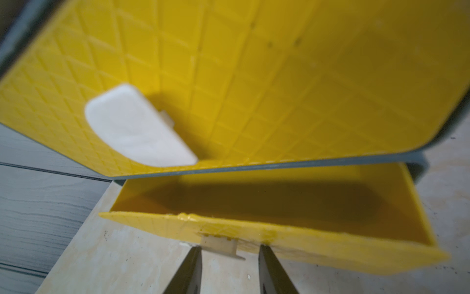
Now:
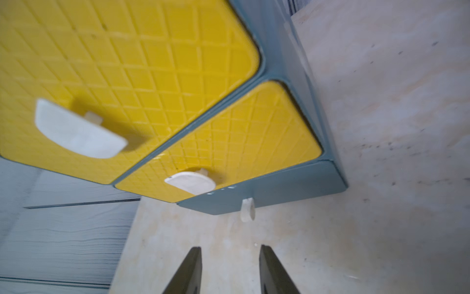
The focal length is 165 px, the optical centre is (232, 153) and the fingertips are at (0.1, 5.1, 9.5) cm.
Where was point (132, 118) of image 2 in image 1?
[214, 136]
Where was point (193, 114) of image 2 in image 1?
[294, 158]
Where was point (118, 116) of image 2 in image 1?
[198, 129]
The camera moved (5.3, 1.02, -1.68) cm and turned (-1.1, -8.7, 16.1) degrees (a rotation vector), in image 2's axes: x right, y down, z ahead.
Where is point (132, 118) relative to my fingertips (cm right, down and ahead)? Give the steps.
Match in image 1: (214, 136)
Lens distortion: small
Without the rotation = (214, 136) rotated by (1.1, 8.7, -16.1) degrees = (234, 135)
Shift in x = 234 - 132 = 102 px
Pixels from centre = 234 - 232 = 2 px
Depth = (focal length * move right - pixels from centre * move ahead) / shift = (165 * 5.3 - 2 * (-1.68)) / 102 = (874.5 - (-3.36)) / 102 = 877.86 / 102 = 8.6 cm
Right of the camera = (x - centre x) * depth / focal length = (132 - 232) * 8.6 / 165 = -5.2 cm
Down from the camera = (y - centre y) * depth / focal length = (118 - 153) * 8.6 / 165 = -1.8 cm
Offset = (right, down, depth) - fingertips = (-5.2, -1.8, 8.6) - (0.1, 5.1, 9.5) = (-5.3, -6.9, -0.9) cm
Between the fingers? no
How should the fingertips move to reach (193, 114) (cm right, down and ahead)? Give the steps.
Match in image 1: (294, 158)
Lens distortion: small
Without the rotation = (294, 158) rotated by (1.1, 8.7, -16.1) degrees = (323, 133)
Shift in x = 323 - 193 = 130 px
Pixels from centre = 323 - 232 = 91 px
Depth = (focal length * move right - pixels from centre * move ahead) / shift = (165 * 5.3 - 91 * (-1.68)) / 130 = (874.5 - (-152.88)) / 130 = 1027.38 / 130 = 7.9 cm
Right of the camera = (x - centre x) * depth / focal length = (193 - 232) * 7.9 / 165 = -1.9 cm
Down from the camera = (y - centre y) * depth / focal length = (114 - 153) * 7.9 / 165 = -1.9 cm
Offset = (right, down, depth) - fingertips = (-1.9, -1.9, 7.9) - (0.1, 5.1, 9.5) = (-2.0, -7.0, -1.6) cm
Between the fingers? no
